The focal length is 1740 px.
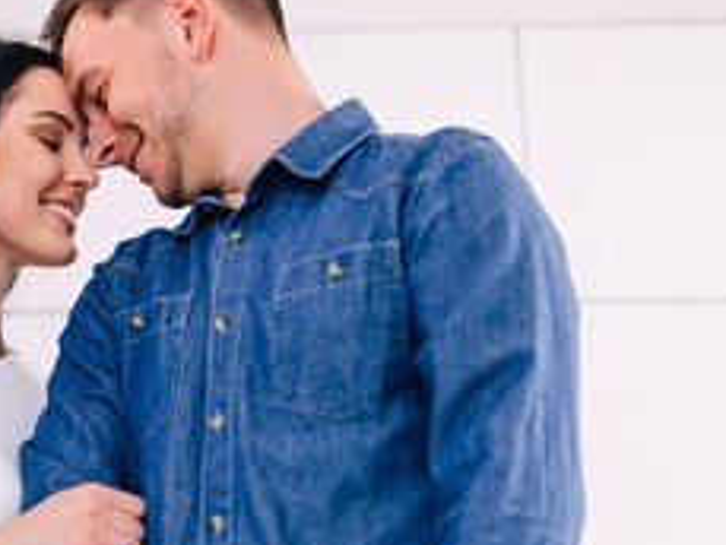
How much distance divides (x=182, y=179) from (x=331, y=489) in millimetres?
365

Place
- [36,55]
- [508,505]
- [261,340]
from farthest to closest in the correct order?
[36,55], [261,340], [508,505]

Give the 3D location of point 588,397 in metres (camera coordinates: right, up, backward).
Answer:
(0.34, -0.19, -2.72)

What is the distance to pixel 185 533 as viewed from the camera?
45.5 inches

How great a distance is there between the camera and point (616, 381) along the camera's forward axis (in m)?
2.75

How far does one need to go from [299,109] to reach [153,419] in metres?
0.32

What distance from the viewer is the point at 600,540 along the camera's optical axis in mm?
2656

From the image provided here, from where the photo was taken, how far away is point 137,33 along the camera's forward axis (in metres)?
1.44

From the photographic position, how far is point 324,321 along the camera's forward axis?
119 cm

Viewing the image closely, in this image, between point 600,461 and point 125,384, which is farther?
point 600,461

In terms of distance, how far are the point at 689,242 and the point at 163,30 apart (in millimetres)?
1572

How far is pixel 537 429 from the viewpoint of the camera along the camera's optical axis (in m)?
1.06

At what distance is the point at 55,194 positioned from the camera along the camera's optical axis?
1.47m

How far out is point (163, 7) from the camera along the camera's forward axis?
1.44 meters

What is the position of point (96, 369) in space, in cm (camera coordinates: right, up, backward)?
(-20, -7, -129)

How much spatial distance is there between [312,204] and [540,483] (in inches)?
12.7

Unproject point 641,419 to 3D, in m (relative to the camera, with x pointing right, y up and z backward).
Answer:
(0.42, -0.23, -2.72)

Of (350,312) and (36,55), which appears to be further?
(36,55)

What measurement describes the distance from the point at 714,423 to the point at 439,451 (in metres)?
1.72

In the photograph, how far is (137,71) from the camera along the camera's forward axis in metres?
1.42

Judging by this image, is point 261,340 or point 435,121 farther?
point 435,121

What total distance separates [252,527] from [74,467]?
0.16 meters

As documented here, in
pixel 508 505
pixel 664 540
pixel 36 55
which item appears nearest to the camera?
pixel 508 505
